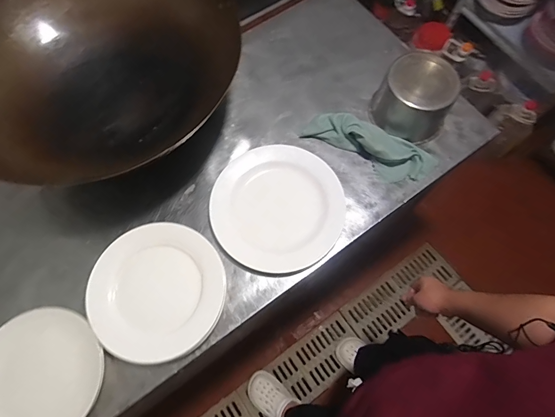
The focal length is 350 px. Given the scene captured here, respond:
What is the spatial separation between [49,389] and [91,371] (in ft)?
0.220

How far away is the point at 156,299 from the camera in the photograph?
65.1 cm

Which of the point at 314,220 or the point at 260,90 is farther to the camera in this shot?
the point at 260,90

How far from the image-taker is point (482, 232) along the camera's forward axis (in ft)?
5.853

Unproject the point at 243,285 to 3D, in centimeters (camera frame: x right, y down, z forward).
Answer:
(-6.8, 15.2, 69.3)

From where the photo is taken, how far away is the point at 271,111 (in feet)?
2.771

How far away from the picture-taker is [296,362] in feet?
4.648

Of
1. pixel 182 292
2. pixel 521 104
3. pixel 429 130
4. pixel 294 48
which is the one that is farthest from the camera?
pixel 521 104

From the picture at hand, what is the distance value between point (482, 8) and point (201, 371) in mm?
1883

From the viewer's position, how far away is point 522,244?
175.6 centimetres

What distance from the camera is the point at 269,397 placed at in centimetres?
130.4

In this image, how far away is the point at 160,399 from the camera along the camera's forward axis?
1.315 metres

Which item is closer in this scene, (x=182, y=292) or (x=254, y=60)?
(x=182, y=292)

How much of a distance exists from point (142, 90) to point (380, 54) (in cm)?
60.3

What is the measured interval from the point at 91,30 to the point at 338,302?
4.199 feet

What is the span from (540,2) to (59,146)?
66.98 inches

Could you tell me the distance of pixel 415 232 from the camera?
1.787 metres

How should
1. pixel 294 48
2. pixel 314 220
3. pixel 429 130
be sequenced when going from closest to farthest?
1. pixel 314 220
2. pixel 429 130
3. pixel 294 48

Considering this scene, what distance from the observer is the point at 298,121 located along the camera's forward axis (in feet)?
2.722

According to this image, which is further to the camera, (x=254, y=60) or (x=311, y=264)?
(x=254, y=60)

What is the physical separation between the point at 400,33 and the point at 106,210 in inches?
66.05

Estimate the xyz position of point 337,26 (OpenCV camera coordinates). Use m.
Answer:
(0.159, -0.486, 0.934)

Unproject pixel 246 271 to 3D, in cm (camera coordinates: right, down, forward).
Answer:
(-6.3, 12.6, 70.0)
